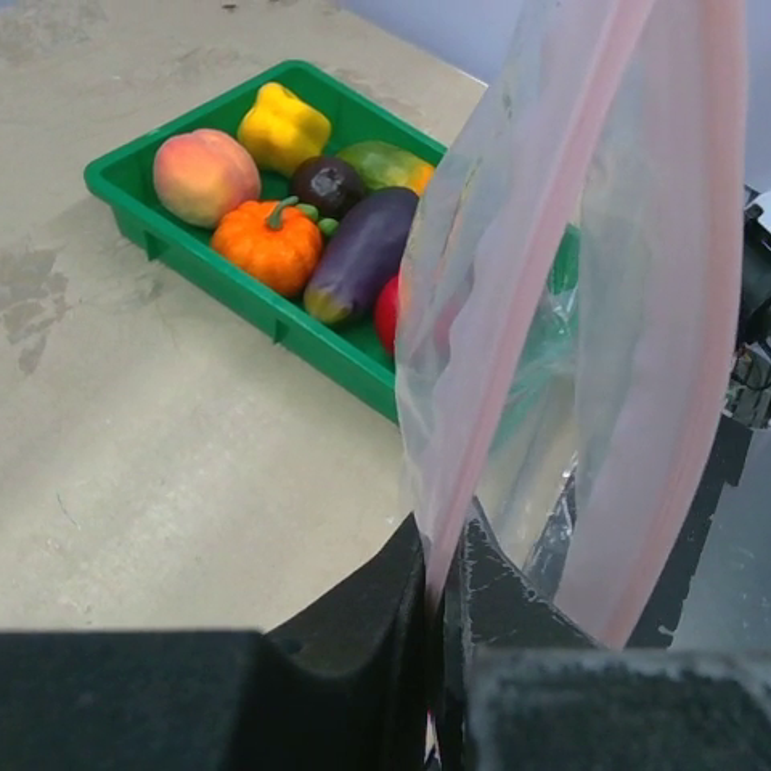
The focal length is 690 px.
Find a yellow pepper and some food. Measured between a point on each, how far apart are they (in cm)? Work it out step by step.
Yellow pepper: pixel (283, 129), depth ≈ 56.5 cm
Food: pixel (208, 180), depth ≈ 52.4 cm
Offset across the image ≈ 7.1 cm
Depth offset = 56.5 - 52.4 = 4.1 cm
Distance = sqrt(offset across the image^2 + depth offset^2) = sqrt(7.1^2 + 4.1^2) = 8.2 cm
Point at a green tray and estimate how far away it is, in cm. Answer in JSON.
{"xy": [346, 352], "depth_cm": 47.6}
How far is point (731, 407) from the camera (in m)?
0.61
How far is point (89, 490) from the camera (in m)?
0.44
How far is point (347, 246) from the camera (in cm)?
52.9
